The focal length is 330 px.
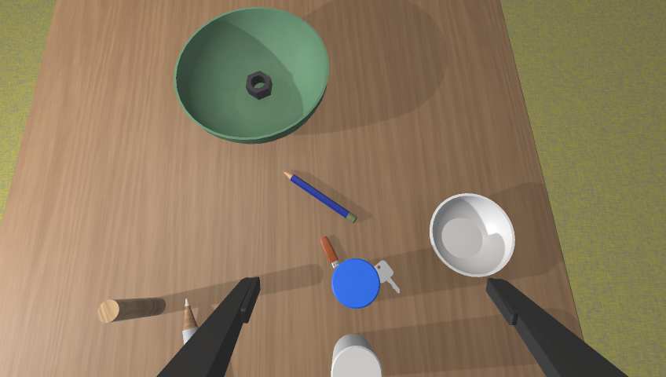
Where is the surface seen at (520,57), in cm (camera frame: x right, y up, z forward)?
(84.4, 58.9, 148.2)

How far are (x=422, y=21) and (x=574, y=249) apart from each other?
116.0 cm

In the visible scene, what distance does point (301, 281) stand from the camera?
0.400 metres

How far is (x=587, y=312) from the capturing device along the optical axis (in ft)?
3.833

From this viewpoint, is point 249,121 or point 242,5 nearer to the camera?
point 249,121

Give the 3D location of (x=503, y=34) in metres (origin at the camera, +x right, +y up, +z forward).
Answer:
(0.259, 0.233, 0.499)

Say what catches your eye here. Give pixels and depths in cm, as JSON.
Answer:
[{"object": "bowl", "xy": [472, 235], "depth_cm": 40.8}, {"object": "plug", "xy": [329, 251], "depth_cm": 40.4}, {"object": "pencil", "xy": [321, 197], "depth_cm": 42.0}, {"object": "key", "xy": [386, 274], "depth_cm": 39.7}, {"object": "cylinder", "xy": [356, 283], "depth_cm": 31.9}]

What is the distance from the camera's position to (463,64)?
0.485 metres

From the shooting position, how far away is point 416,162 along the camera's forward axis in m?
0.442

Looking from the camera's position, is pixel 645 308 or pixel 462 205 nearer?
pixel 462 205

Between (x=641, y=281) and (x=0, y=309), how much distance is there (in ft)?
5.671

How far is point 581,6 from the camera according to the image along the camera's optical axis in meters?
1.558

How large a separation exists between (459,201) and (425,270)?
3.69 inches

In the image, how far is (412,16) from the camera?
1.680 feet

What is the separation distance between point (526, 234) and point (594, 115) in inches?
53.46

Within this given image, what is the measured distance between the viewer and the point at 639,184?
1300 millimetres

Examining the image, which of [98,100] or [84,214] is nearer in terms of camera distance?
[84,214]

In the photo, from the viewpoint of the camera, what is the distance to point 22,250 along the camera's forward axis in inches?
16.45
